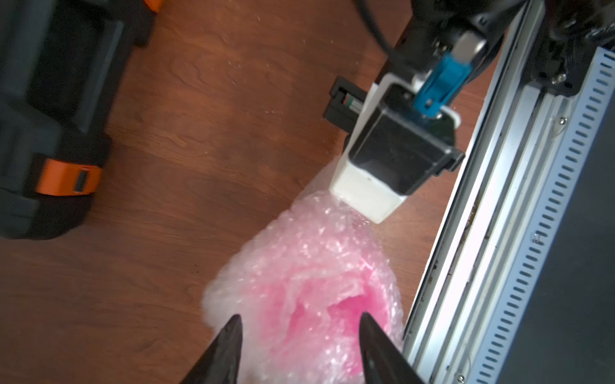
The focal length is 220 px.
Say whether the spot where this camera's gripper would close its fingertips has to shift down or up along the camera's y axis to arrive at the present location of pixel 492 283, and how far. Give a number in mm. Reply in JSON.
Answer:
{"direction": "down", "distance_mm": 62}

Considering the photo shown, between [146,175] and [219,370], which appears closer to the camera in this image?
[219,370]

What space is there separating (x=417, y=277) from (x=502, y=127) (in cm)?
22.1

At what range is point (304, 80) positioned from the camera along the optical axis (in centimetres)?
28.0

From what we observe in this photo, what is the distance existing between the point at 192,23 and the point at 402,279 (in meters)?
0.421

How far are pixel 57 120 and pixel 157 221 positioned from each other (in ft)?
0.451

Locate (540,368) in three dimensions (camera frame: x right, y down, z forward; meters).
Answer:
(0.338, 0.229, 0.306)

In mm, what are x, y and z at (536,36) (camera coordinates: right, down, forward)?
(300, -194, 277)

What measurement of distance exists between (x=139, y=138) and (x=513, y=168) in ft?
1.645

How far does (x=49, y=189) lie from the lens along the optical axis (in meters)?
0.221

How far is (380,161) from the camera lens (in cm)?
8.8

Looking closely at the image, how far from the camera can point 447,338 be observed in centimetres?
30.8

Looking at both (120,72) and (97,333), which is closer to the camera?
(120,72)

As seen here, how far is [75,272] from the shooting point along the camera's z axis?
294mm

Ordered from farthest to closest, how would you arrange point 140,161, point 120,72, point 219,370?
point 140,161 → point 120,72 → point 219,370

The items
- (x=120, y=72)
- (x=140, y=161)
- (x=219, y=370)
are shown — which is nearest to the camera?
(x=219, y=370)

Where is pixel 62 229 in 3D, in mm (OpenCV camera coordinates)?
(-277, 35, 247)

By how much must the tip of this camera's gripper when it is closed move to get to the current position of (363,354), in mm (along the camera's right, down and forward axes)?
(24, 9, -9)

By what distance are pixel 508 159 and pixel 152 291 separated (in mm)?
510

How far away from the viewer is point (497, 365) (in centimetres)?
30.3

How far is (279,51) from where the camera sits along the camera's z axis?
27.7cm

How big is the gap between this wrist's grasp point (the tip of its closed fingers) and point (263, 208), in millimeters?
205

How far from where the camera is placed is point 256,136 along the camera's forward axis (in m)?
0.284

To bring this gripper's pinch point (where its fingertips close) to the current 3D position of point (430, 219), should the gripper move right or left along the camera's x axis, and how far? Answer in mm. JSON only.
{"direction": "right", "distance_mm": 173}

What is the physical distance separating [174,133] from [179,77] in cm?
6.7

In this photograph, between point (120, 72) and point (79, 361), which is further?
point (79, 361)

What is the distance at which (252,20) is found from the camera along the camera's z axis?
10.82 inches
